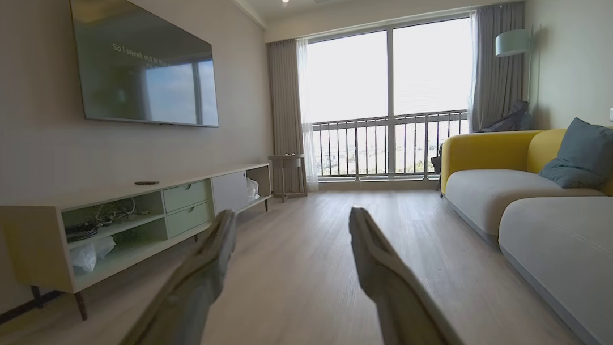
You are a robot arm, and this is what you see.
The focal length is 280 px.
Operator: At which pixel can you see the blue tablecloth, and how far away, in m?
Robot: I don't see a blue tablecloth.
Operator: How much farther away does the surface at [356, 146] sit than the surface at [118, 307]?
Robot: The gap is 2.52m.
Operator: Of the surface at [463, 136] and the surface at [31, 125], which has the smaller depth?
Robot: The surface at [31, 125] is nearer the lens.
